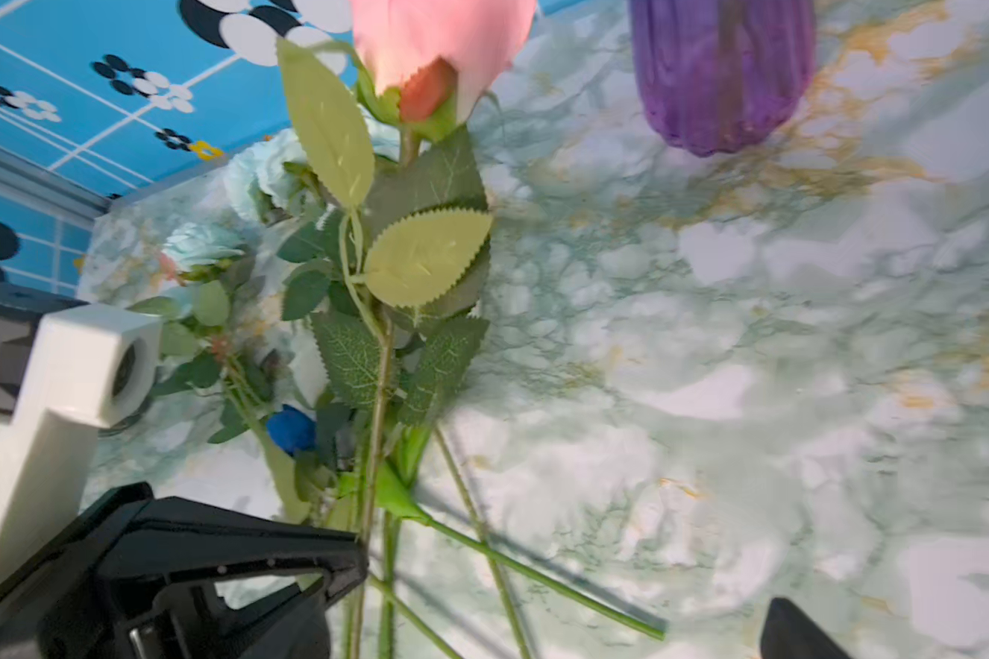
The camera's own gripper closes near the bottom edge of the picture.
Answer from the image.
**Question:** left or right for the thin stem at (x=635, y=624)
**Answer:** right

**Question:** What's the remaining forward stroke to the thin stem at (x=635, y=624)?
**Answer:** 0.120 m

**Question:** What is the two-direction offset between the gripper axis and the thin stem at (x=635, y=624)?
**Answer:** right 0.056 m and down 0.165 m

